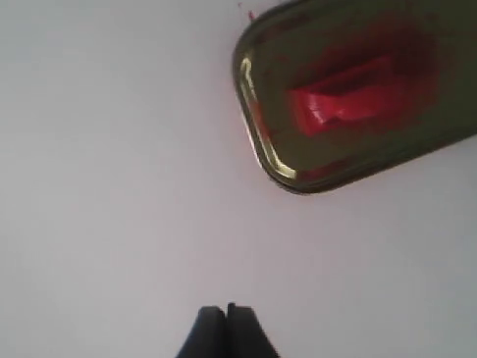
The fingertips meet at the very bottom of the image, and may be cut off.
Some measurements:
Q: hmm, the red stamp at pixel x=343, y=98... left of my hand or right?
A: Right.
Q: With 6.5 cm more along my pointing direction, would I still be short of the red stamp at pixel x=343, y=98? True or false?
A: True.
